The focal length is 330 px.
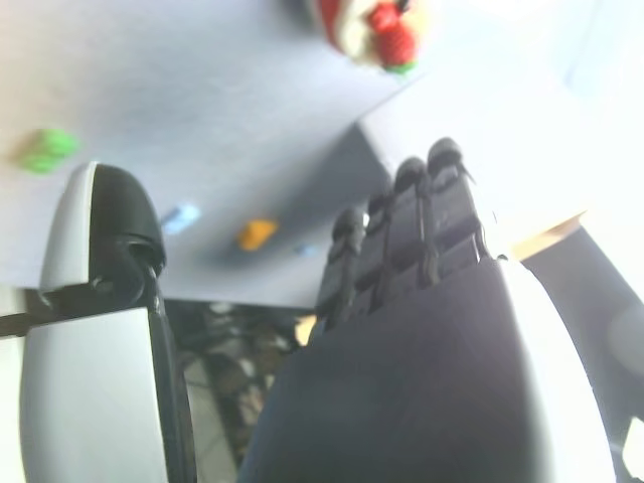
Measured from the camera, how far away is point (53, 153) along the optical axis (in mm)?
198

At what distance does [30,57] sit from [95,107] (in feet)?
0.124

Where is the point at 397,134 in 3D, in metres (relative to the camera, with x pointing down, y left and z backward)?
(-0.106, -0.046, -0.286)

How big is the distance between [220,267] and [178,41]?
31.2 cm

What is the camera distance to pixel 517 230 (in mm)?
236

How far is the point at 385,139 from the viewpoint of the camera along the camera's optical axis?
0.950 ft

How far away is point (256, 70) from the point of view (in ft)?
0.717

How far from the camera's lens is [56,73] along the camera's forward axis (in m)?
0.168

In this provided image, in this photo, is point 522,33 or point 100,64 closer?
point 100,64

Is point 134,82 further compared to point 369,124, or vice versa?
point 369,124

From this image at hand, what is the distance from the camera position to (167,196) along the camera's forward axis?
11.29 inches

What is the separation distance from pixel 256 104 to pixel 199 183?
9.1 centimetres

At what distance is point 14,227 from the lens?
24.2cm

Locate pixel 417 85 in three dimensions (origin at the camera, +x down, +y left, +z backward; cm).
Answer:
(-15.1, -6.4, -29.0)

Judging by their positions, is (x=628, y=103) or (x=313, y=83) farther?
(x=628, y=103)

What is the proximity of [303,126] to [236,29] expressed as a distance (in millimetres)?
99

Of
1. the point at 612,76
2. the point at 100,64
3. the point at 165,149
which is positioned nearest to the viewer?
the point at 100,64

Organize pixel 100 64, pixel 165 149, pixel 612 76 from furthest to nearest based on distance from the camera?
pixel 612 76 > pixel 165 149 > pixel 100 64

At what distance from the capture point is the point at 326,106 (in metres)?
0.274

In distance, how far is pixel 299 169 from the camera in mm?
334

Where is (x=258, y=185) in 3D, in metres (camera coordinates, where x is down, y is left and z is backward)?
(-0.071, 0.086, -0.328)

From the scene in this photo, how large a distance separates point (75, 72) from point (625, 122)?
50.7 centimetres
